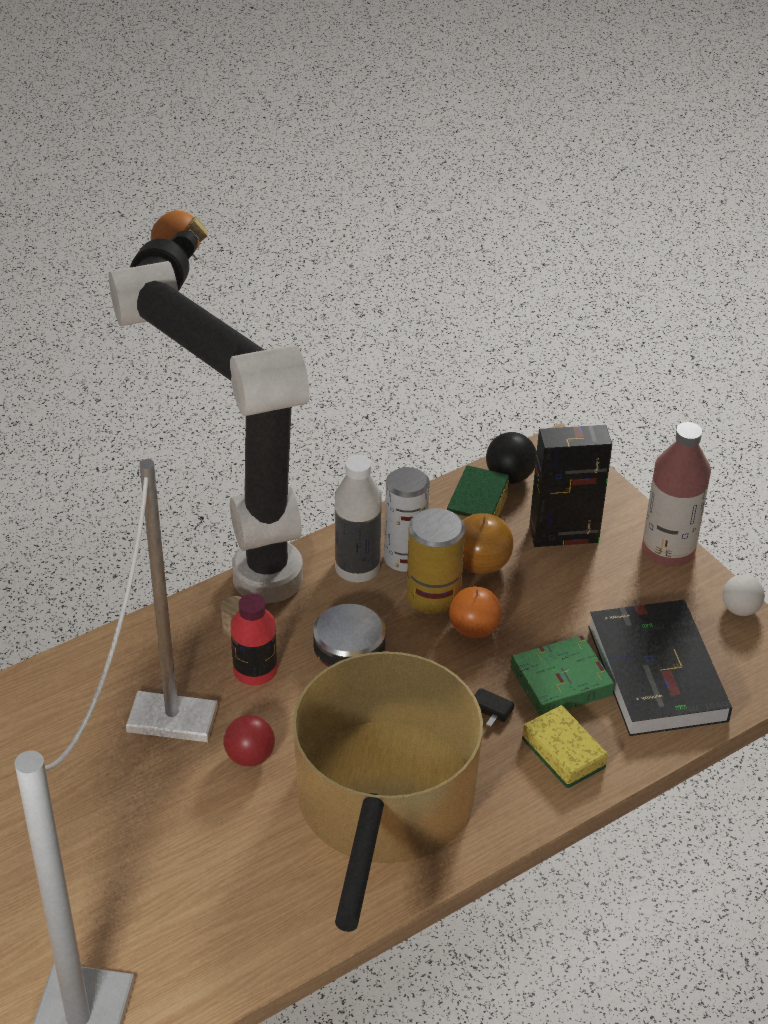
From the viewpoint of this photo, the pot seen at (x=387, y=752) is 1.97 meters away.
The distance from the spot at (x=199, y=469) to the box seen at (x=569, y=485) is 1.37 meters.
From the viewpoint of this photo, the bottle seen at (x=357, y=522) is 2.10 meters away.
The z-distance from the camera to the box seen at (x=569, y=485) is 2.15 meters.
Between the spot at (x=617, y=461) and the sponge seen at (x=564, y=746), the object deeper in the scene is the spot at (x=617, y=461).
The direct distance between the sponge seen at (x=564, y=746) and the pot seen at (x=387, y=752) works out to 0.20 meters.
